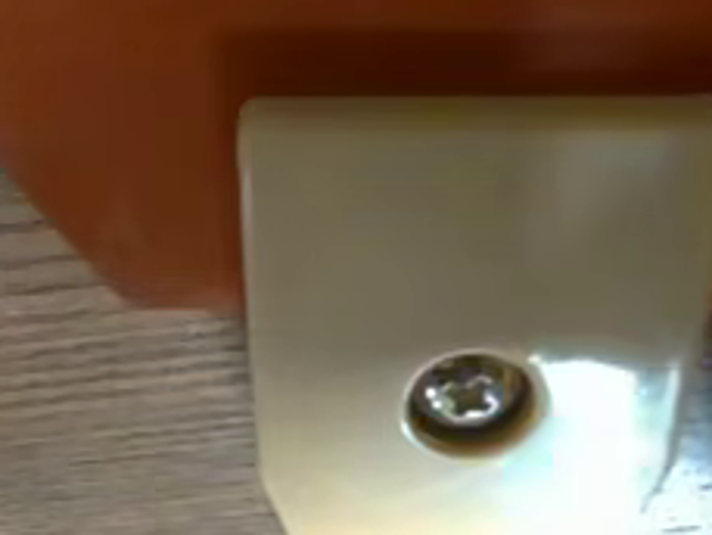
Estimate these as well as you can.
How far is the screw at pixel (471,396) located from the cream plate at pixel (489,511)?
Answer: approx. 1.2 cm
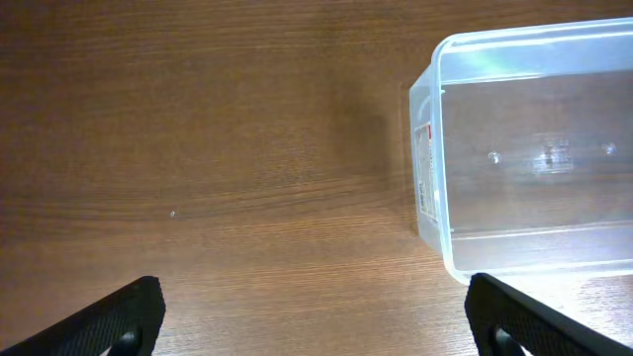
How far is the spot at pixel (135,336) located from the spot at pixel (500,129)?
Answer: approx. 35.6 cm
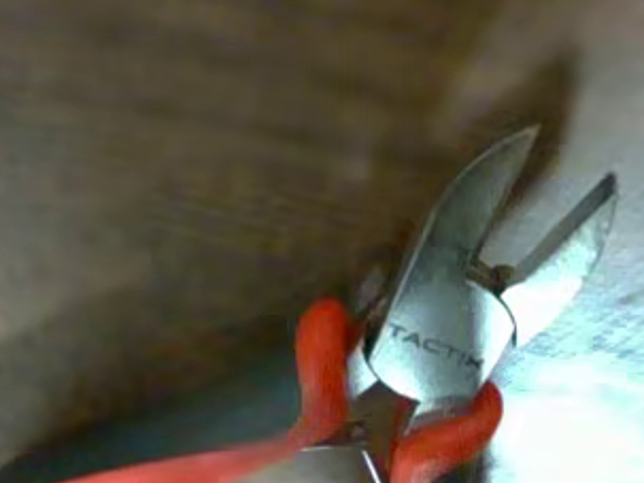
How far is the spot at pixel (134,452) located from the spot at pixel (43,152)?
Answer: approx. 4.2 cm
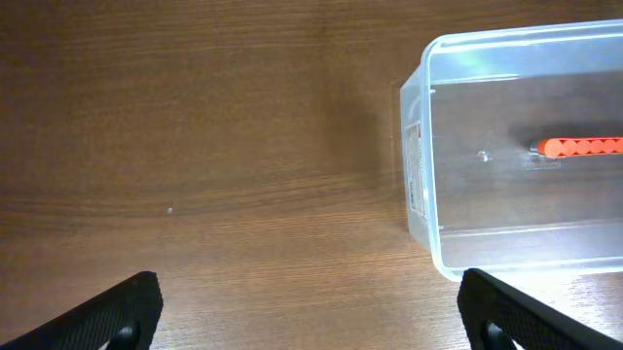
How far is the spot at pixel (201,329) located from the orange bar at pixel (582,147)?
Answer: approx. 43.0 cm
